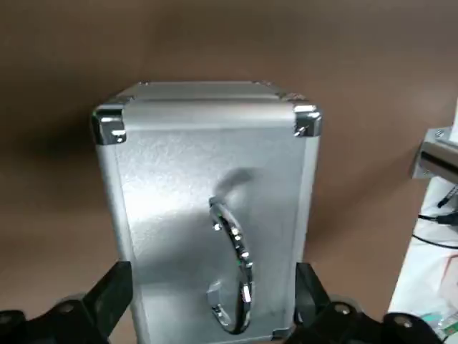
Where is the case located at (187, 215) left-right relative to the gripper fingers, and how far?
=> 2.5 centimetres left
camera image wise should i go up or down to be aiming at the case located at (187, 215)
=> up
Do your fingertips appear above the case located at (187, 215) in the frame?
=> no
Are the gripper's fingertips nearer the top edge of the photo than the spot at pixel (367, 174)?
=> no
